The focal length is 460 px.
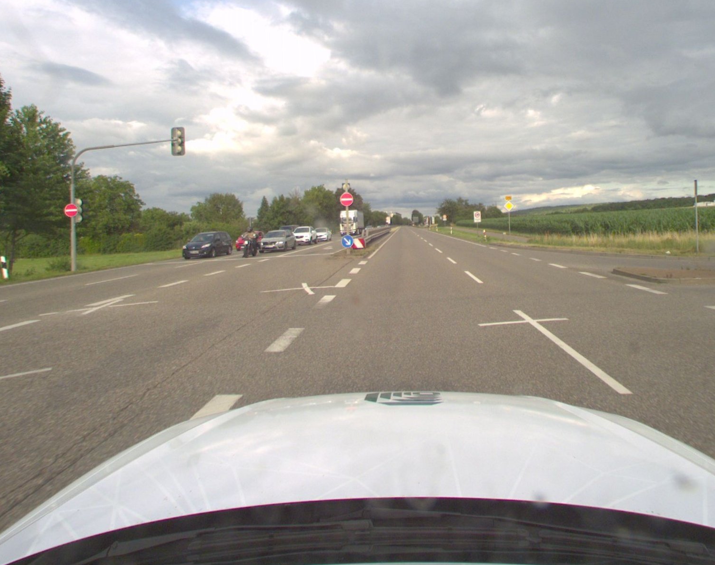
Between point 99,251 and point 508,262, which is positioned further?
point 99,251

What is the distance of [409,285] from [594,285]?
15.0 ft

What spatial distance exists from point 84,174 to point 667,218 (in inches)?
1650

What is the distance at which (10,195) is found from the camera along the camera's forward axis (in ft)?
83.2

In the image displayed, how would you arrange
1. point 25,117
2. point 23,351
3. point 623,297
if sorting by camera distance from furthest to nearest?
point 25,117, point 623,297, point 23,351

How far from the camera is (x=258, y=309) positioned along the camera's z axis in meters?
9.00

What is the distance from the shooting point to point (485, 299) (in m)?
9.33

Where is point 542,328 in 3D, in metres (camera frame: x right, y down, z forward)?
(2.74, 0.65, 6.69)

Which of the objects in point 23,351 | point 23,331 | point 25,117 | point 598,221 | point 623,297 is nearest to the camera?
point 23,351

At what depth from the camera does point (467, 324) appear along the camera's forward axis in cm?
714

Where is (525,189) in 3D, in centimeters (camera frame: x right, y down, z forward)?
(1178, -631, 3051)

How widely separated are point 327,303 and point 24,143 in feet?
77.8

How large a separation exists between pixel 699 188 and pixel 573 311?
15.1 metres

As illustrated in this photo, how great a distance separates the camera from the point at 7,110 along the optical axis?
2697 cm

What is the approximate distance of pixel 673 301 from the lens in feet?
27.8

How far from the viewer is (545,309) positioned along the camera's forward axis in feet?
26.6

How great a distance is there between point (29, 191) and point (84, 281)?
36.1 ft

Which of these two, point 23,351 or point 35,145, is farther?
point 35,145

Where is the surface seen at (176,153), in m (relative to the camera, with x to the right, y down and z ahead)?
(-8.58, -6.21, 22.43)

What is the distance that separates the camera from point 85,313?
32.0ft

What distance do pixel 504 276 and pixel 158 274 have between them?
13.6 meters

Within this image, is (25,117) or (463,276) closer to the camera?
(463,276)

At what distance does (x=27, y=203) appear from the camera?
93.3ft
